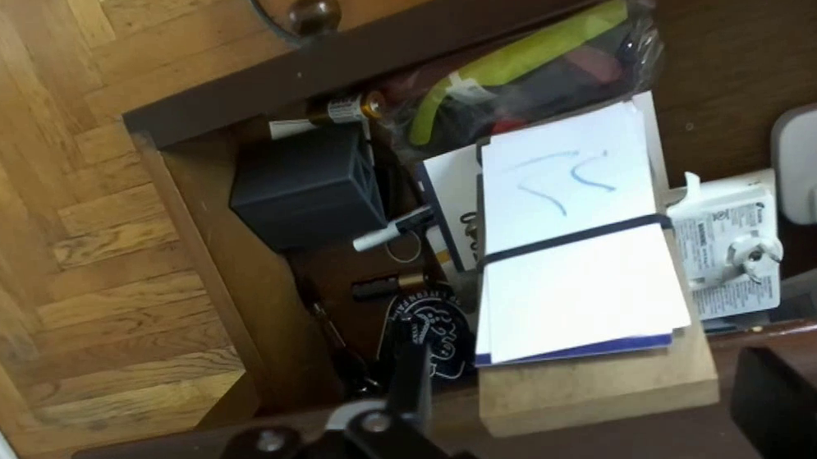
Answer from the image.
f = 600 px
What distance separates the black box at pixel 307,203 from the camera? roughly 0.328 m
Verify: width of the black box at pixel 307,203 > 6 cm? yes
